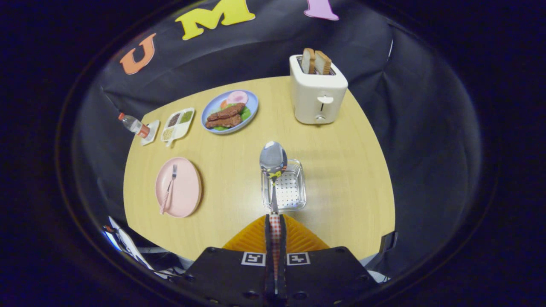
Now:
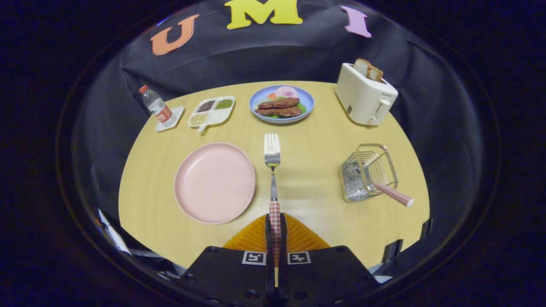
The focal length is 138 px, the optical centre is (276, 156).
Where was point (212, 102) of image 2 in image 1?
[178, 115]
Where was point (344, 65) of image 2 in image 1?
[290, 58]
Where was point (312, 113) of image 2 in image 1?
[256, 118]
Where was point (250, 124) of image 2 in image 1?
[203, 136]
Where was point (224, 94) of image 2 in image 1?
[188, 105]
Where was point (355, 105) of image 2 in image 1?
[297, 105]
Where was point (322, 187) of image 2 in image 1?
[251, 194]
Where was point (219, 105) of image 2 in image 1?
[183, 118]
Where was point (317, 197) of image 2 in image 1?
[246, 203]
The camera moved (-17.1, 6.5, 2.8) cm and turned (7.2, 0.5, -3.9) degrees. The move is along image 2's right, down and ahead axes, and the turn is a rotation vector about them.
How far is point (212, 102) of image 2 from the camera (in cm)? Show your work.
Same point in image 1: (178, 115)
Lens distortion: too large to triangulate
Estimated depth ≈ 44.4 cm
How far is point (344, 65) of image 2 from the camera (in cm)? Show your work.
Same point in image 1: (290, 58)
Lens distortion: too large to triangulate
Estimated depth ≈ 32.1 cm
